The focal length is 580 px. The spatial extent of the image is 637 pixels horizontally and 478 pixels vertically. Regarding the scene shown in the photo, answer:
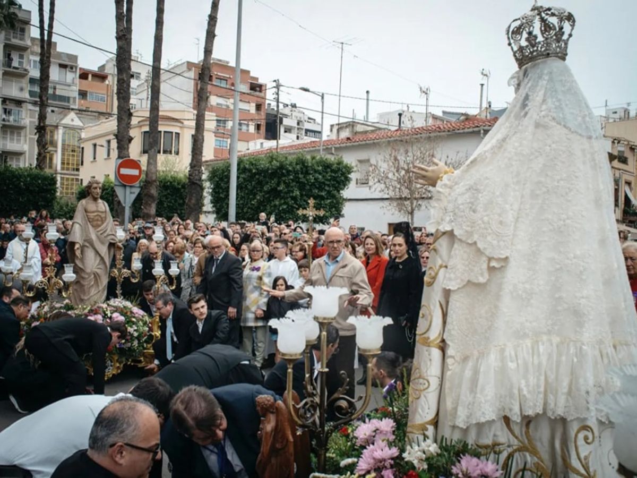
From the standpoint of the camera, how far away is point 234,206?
17.5 metres

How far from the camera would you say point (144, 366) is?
760 centimetres

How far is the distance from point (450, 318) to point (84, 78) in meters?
74.4

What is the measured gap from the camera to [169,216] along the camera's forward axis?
112 feet

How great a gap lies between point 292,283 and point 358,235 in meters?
7.61

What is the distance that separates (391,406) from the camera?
12.0ft

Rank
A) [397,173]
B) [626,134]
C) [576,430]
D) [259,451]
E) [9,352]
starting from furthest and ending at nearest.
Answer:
[626,134]
[397,173]
[9,352]
[259,451]
[576,430]

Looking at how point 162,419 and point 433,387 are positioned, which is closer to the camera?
point 433,387

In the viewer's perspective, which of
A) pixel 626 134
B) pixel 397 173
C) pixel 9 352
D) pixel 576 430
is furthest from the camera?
pixel 626 134

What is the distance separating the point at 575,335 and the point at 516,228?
57 cm

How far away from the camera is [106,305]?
741 cm

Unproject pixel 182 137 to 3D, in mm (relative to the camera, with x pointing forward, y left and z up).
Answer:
(42375, 9940, 7382)

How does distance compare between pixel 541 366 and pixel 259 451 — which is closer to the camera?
pixel 541 366

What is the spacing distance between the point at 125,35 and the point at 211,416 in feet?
52.3

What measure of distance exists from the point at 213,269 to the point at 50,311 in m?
2.15

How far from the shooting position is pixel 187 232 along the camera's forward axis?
13.7m

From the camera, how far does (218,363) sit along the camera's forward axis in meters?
4.80

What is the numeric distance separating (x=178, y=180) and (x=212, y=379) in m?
30.3

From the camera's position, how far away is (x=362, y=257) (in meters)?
9.64

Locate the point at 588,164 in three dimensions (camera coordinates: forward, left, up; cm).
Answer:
(280, -130, 36)

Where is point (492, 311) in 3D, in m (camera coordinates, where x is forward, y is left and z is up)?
(2.82, -0.85, -0.35)

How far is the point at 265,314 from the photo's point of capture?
8.52m
